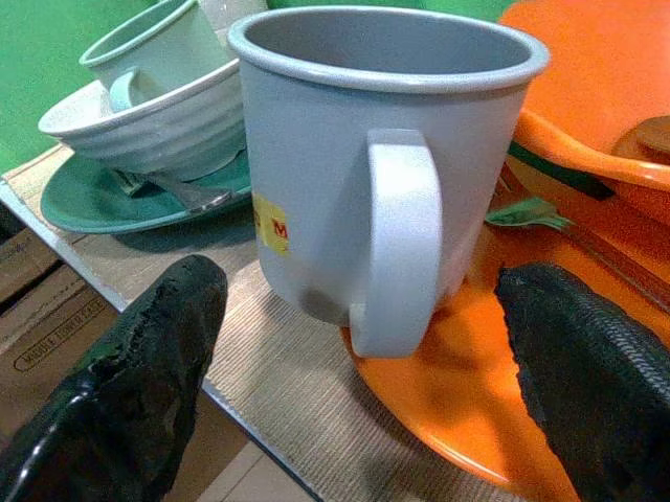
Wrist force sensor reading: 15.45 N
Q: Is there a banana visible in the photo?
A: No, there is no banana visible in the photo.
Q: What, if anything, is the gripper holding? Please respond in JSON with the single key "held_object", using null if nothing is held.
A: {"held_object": null}
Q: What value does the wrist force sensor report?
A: 15.45 N
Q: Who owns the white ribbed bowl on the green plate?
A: The owner of the bowl cannot be determined from the photo.
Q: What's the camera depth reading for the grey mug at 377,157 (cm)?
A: 8.9 cm
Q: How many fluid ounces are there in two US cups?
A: 16 US fluid ounces
